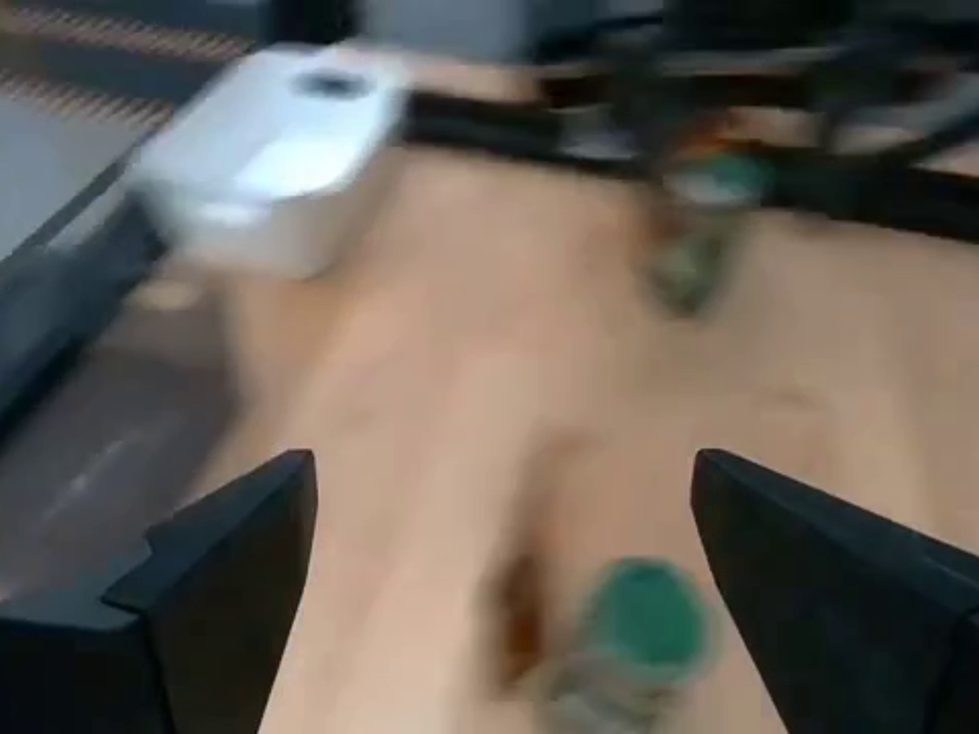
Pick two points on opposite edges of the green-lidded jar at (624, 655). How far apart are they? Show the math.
Real size: about 3.8 cm
Edge pixels: (578, 631), (682, 687)
Apparent size = sqrt((682 - 578)^2 + (687 - 631)^2) = 118 px
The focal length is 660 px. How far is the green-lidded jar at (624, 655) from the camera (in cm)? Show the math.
Distance from the camera = focal length * real size / apparent size = 660 * 3.8 / 118 = 21.3 cm
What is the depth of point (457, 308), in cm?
47.6
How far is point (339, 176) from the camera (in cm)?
48.1
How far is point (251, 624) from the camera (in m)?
0.08
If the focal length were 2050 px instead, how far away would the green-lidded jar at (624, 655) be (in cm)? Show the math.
Distance from the camera = focal length * real size / apparent size = 2050 * 3.8 / 118 = 66.0 cm
